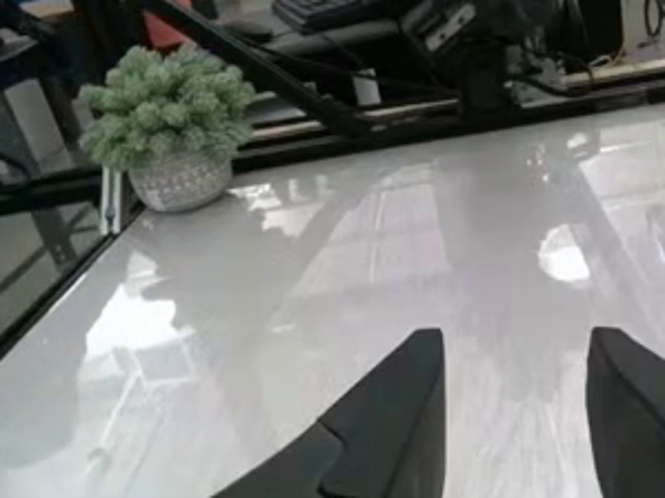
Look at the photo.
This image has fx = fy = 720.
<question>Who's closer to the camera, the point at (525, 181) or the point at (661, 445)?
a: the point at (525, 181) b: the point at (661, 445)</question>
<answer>b</answer>
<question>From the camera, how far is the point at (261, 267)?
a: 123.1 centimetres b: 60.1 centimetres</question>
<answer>b</answer>
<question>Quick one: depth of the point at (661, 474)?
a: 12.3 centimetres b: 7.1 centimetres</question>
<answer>b</answer>
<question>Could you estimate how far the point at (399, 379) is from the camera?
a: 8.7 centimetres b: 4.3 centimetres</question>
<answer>a</answer>
